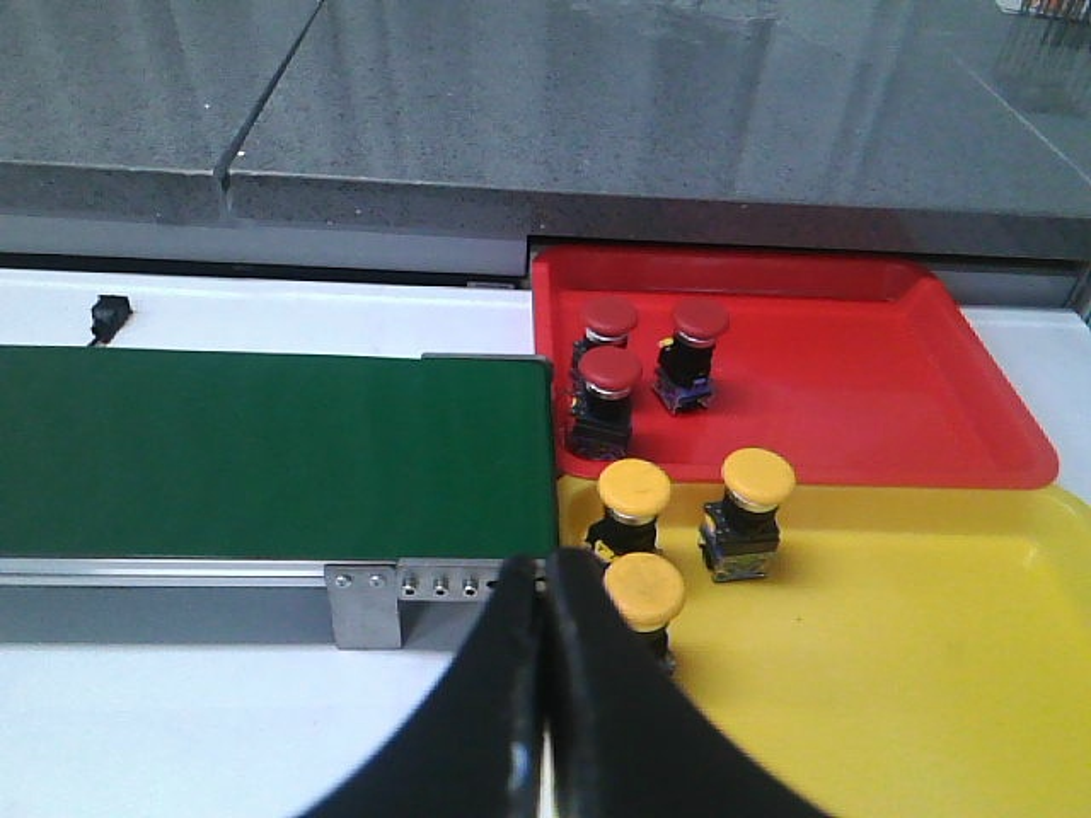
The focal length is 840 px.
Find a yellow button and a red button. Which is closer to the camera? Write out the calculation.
Yellow button: pixel (645, 587), depth ≈ 38.1 cm
Red button: pixel (607, 367), depth ≈ 49.5 cm
Comparison: 38.1 < 49.5
Closer to the camera: yellow button
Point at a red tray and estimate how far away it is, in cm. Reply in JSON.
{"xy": [849, 367], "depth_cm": 62.7}
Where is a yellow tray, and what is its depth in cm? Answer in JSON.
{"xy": [904, 672], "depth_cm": 43.8}
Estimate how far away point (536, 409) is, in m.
0.48
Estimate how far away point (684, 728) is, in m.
0.07
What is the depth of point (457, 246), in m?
0.66
